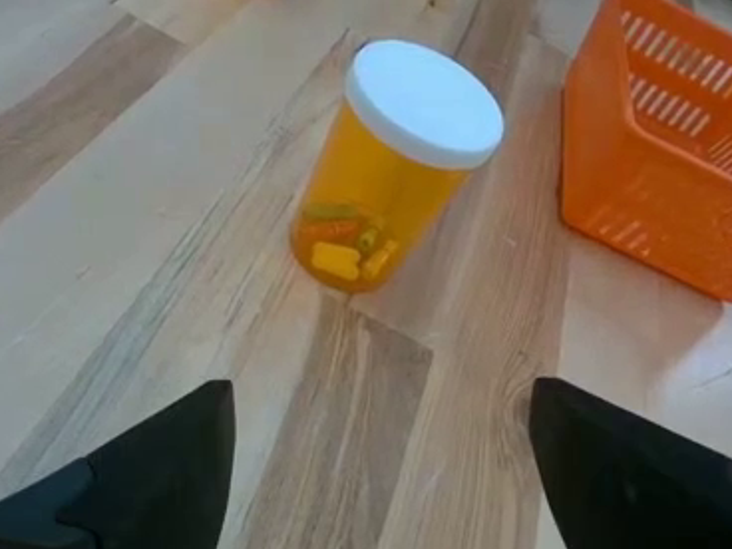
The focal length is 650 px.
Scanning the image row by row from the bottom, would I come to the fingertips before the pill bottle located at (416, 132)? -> yes
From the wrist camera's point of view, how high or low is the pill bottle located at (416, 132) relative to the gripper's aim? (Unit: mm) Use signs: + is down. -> -39
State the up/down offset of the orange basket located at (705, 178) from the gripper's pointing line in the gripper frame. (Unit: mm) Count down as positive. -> -17
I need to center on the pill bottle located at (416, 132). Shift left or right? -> right
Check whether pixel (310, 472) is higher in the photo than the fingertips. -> no
